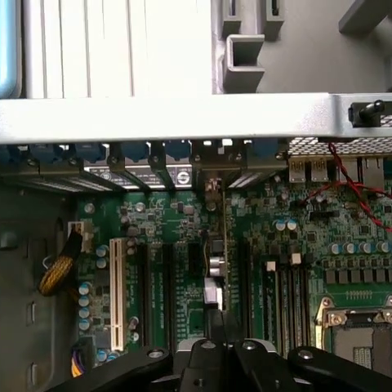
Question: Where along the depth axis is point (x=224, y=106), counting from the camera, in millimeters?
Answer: Approximately 119 millimeters.

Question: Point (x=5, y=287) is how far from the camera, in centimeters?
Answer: Approximately 17.5 centimeters.

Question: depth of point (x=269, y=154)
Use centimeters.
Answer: Approximately 16.0 centimeters.

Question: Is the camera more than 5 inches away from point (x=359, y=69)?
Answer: Yes.

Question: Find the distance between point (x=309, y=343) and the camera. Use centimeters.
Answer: Approximately 25.8 centimeters.

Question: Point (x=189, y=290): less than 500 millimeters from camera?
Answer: Yes.

